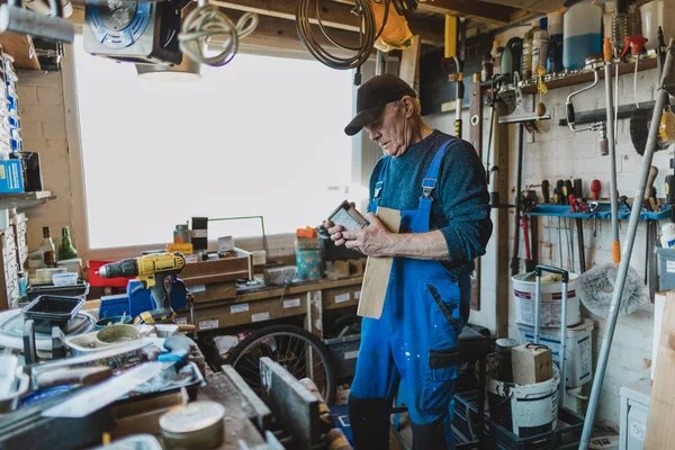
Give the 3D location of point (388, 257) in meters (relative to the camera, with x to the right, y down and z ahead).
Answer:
(0.18, 0.12, 1.65)

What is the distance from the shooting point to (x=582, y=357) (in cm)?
255

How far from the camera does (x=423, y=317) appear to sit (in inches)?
61.6

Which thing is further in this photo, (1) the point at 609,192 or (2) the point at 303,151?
(2) the point at 303,151

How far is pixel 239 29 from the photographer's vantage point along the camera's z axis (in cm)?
85

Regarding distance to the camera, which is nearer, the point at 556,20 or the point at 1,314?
the point at 1,314

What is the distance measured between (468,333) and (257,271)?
1538 mm

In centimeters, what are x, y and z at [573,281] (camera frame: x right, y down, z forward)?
(130, 31, 252)

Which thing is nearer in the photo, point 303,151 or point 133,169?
point 133,169

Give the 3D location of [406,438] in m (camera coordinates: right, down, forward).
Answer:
(0.37, 1.14, 2.44)

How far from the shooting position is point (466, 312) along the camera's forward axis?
1.65 m

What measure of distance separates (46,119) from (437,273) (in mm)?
2475

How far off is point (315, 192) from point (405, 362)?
7.42 ft

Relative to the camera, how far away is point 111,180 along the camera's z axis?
2.94m

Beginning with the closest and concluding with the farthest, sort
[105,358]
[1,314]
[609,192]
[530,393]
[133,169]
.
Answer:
[105,358]
[1,314]
[530,393]
[609,192]
[133,169]

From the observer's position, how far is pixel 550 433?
210 centimetres

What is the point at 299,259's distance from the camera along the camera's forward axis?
3.06 m

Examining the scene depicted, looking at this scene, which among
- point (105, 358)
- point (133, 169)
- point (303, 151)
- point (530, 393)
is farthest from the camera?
point (303, 151)

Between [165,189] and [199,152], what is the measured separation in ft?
1.13

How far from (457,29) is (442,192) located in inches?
76.4

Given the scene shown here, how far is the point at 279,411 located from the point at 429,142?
112 cm

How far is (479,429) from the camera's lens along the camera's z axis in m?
2.16

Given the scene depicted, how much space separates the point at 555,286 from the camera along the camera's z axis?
2.52 m
